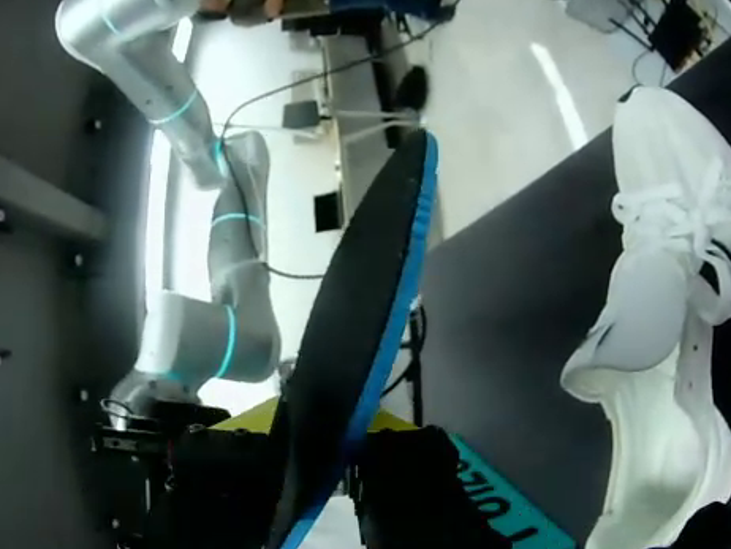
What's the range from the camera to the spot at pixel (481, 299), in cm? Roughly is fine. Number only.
51

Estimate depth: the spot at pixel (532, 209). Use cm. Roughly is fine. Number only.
36

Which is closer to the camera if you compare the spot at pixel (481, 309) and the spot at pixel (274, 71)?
spot at pixel (481, 309)

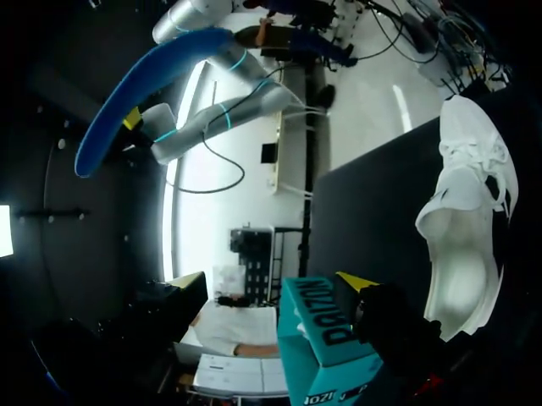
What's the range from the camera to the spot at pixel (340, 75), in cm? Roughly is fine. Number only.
196

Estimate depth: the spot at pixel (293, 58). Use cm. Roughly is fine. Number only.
210

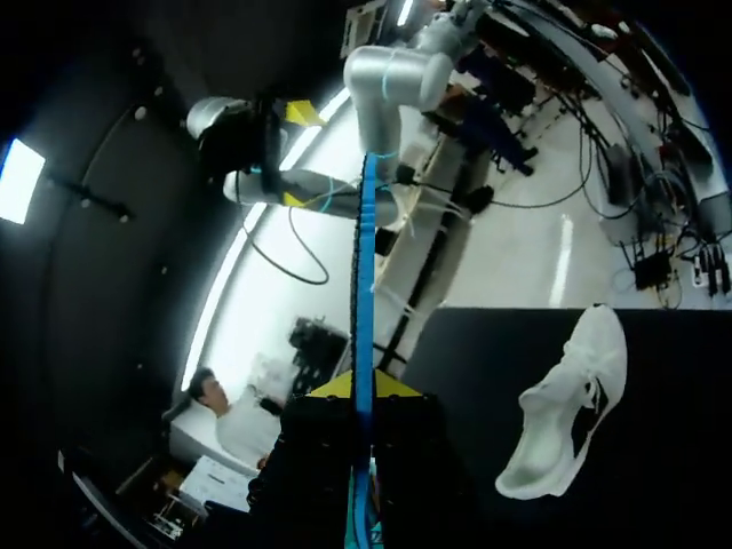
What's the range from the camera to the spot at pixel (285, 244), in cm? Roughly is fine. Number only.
313

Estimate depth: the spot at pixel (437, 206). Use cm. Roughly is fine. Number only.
319

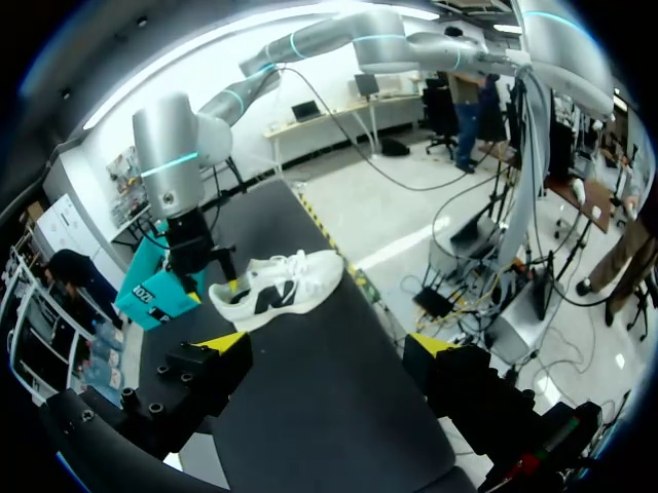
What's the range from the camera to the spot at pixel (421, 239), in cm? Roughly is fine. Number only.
157

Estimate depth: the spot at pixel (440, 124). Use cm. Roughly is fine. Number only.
226

